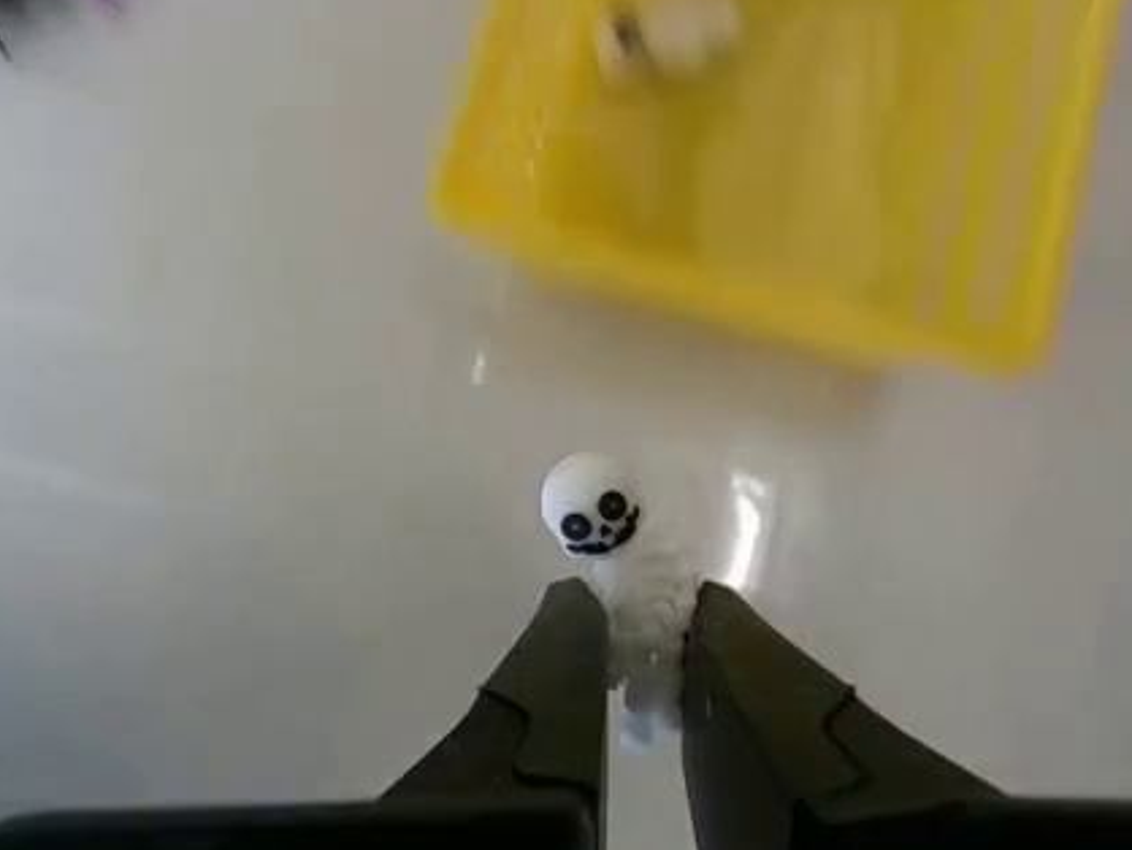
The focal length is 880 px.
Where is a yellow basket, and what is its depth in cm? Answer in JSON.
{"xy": [816, 196], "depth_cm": 21.0}
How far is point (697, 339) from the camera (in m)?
0.211
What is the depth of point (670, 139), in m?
0.211
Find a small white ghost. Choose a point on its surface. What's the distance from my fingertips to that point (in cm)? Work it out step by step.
Where the fingertips would meet: at (644, 625), depth ≈ 11.0 cm
Small white ghost: at (637, 569), depth ≈ 10.2 cm
Ahead = object depth − fingertip depth = 10.2 − 11.0 = -0.8 cm
Right of the fingertips ≈ -0.1 cm
Down from the fingertips ≈ -0.8 cm
Straight-line distance = √(ahead² + right² + down²) = √((-0.8)² + (-0.1)² + (-0.8)²) = 1.1 cm
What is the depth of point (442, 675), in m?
0.202
